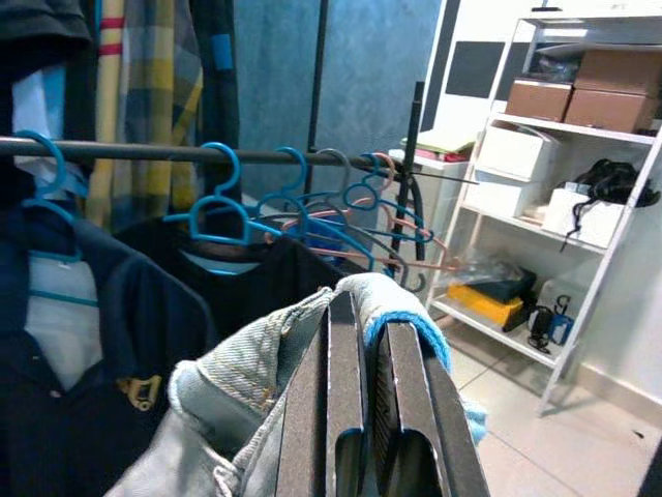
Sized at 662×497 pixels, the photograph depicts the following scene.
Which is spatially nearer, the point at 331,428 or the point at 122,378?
the point at 331,428

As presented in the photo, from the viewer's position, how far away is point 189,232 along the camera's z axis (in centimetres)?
54.2

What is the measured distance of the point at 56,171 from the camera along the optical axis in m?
0.41

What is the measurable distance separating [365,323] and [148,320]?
0.40 metres

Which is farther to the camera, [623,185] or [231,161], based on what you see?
[623,185]

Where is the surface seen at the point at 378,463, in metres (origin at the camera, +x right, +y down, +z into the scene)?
(0.008, 0.039, 0.075)

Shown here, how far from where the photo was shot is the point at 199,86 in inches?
22.83

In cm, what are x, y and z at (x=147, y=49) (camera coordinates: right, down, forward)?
(-23.0, -24.3, 51.5)

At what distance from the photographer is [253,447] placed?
0.11 m

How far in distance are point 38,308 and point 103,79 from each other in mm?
272

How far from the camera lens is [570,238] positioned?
1426 mm

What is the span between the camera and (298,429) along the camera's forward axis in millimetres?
69

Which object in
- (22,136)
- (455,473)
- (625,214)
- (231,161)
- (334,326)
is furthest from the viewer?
(625,214)

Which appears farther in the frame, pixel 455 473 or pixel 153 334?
pixel 153 334

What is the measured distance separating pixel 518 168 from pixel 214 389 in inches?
62.89

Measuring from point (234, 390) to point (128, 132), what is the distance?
0.51m

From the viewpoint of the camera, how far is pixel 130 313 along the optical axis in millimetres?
435

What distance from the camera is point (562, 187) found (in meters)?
1.45

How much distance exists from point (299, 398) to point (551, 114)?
5.503 ft

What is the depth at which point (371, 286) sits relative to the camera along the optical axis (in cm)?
10.9

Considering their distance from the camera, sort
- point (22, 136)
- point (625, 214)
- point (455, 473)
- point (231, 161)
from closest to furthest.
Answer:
point (455, 473), point (22, 136), point (231, 161), point (625, 214)

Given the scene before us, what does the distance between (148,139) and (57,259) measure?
7.90 inches

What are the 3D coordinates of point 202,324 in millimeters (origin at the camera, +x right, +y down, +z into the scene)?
(-136, 81, 432)
